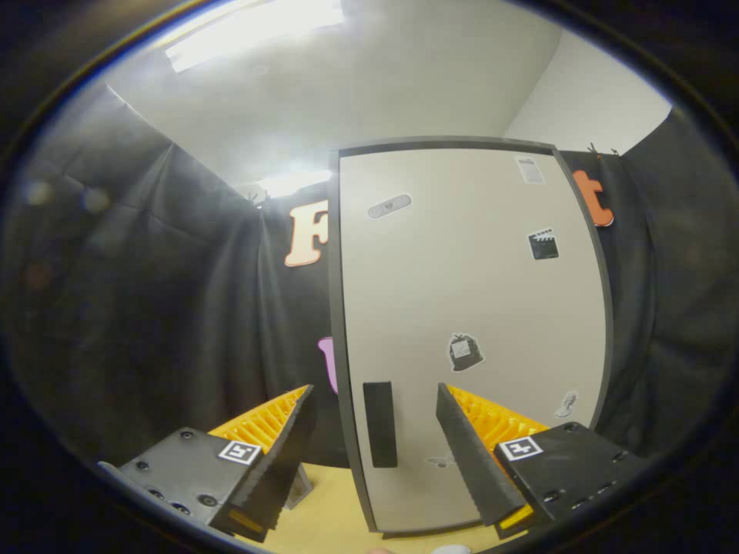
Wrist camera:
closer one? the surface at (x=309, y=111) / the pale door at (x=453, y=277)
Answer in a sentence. The nearer one is the pale door at (x=453, y=277).
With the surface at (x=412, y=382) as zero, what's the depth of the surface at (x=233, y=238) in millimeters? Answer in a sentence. It's 653 mm farther away.
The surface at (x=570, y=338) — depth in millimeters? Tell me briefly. About 220 mm from the camera.
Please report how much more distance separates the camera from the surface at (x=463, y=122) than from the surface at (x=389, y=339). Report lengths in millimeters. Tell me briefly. Roughly 1297 mm.
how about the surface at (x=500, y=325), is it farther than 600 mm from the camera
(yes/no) no
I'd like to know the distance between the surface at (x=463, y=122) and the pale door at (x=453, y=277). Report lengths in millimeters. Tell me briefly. 2030 mm or so.
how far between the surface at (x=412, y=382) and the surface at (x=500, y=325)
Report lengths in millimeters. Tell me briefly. Roughly 119 mm in a straight line.
